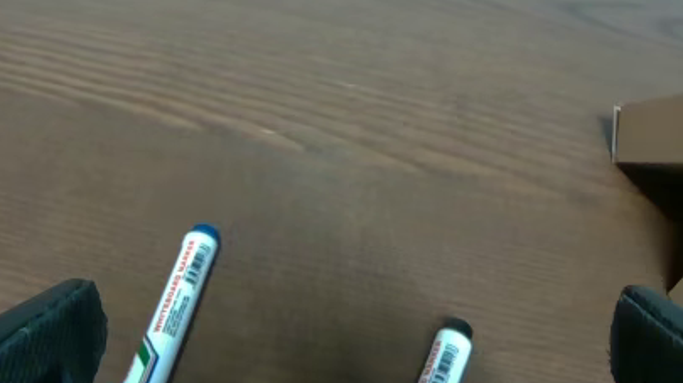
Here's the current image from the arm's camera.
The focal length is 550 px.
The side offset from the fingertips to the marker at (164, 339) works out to 0.075 m left.
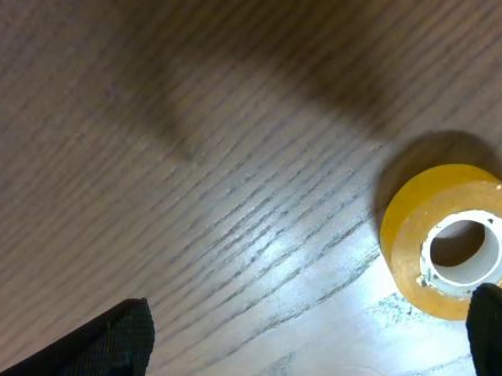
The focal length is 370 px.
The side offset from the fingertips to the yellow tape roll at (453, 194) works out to 0.052 m right.
